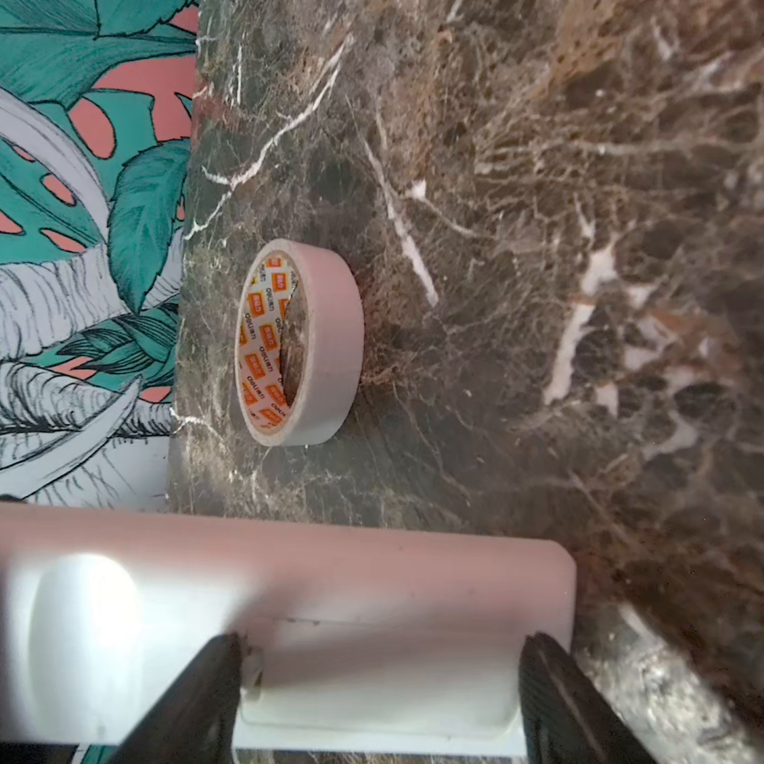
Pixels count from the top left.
Quick sanity check: is the white tape roll at (304, 271) closer than 0.2 m to the end effector tips? Write 1 for yes and 0 for no. -> 1
